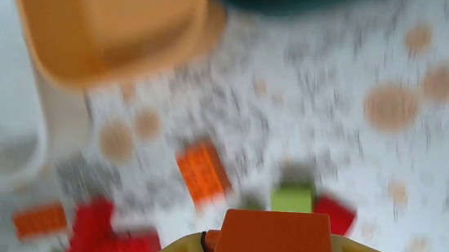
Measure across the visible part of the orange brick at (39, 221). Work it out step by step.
Actual size ≈ 3.0 cm
Edge pixels: (37, 207), (42, 234)
Size in pixels = √((42 - 37)² + (234 - 207)²) = 27 px
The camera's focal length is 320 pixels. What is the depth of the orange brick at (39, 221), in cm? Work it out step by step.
Distance = focal length × actual size / size in pixels = 320 × 3.0 / 27 = 35.6 cm
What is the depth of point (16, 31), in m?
0.339
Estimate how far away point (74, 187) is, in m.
0.340
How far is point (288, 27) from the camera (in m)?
0.263
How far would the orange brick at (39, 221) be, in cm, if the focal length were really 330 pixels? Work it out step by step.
Distance = focal length × actual size / size in pixels = 330 × 3.0 / 27 = 36.7 cm
